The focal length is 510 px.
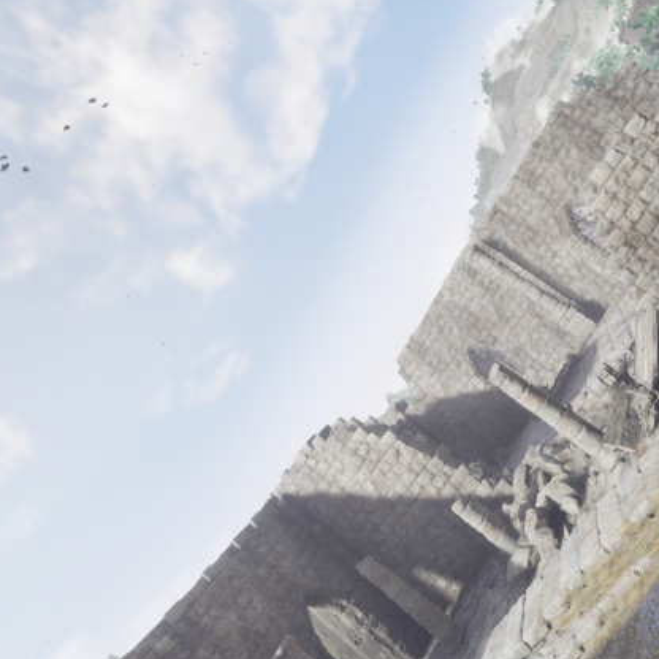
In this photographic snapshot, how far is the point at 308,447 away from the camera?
18.4 m

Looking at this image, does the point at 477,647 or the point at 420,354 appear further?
the point at 420,354

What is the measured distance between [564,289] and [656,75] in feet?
31.2

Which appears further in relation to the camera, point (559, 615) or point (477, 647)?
point (477, 647)

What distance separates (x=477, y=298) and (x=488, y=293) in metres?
0.59

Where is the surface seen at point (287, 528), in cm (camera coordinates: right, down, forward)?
(-122, 670, 1876)

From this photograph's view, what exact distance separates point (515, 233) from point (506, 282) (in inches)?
92.6

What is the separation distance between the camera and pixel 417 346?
26.0 meters

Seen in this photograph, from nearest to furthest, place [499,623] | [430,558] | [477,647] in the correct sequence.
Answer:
[499,623] < [477,647] < [430,558]

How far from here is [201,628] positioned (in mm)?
15036

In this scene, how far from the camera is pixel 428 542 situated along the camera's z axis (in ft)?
56.5

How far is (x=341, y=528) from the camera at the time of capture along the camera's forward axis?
61.6 ft

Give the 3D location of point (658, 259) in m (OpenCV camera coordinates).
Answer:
(8.66, -1.85, 12.12)

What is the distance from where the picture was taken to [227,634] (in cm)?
1517

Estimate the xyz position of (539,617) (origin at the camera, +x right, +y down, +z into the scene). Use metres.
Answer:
(4.05, 5.35, 9.80)

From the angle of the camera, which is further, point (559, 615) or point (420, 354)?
point (420, 354)

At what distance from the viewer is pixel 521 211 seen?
22.1 meters

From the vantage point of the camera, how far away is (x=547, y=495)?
12.4m

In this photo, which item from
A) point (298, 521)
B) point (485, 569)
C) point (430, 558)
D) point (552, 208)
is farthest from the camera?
point (552, 208)

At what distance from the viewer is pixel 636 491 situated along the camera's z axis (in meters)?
8.79

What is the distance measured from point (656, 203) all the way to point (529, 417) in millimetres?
13991

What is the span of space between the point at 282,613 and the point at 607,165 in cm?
1569

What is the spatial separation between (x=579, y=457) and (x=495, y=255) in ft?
39.2
